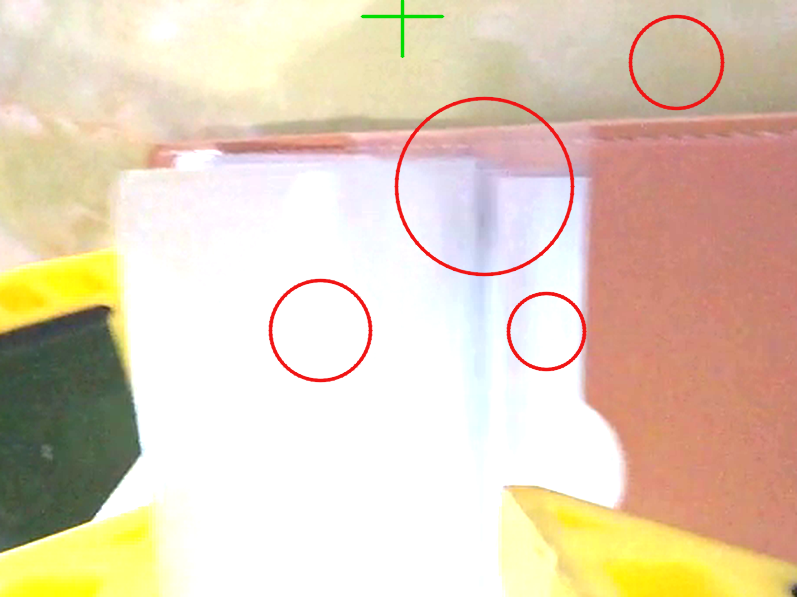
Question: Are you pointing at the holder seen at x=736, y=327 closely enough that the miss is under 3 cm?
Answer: No.

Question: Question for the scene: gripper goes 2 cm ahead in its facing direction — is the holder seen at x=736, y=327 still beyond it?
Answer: No.

